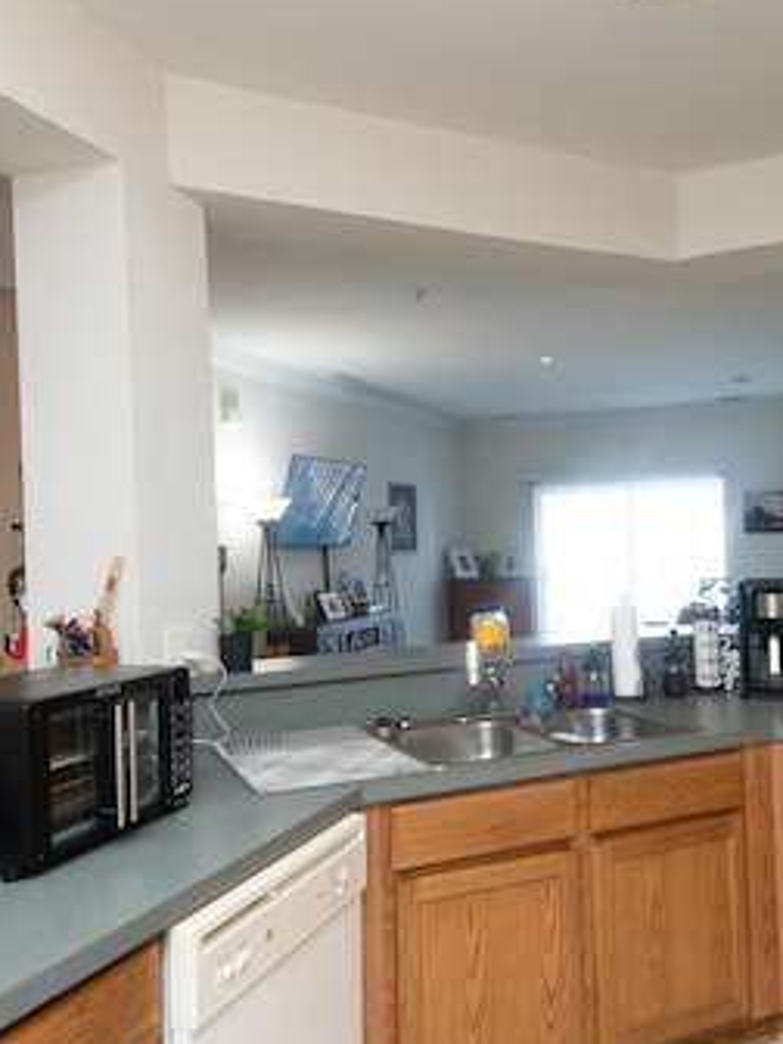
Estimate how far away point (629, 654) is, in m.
2.789
